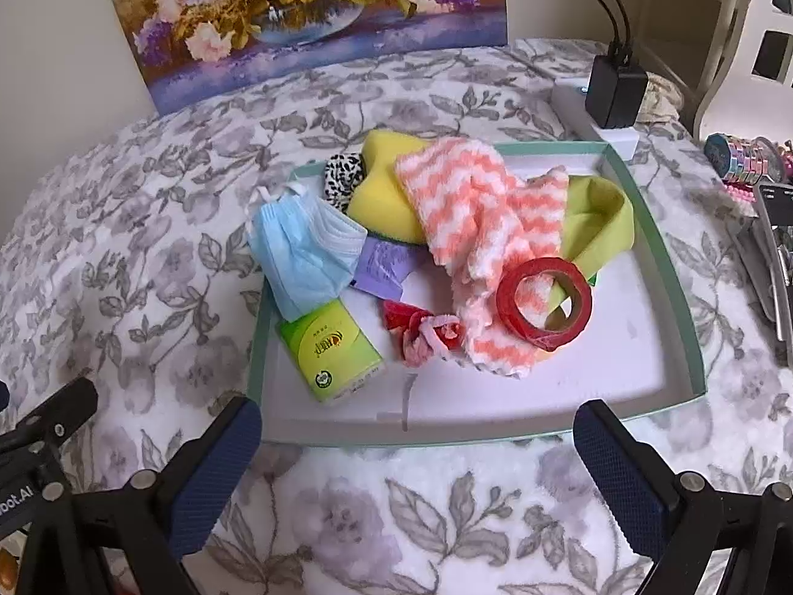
- What's the actual width across the blue face mask?
a: 1.6 inches b: 1.0 inches c: 2.6 inches
- c
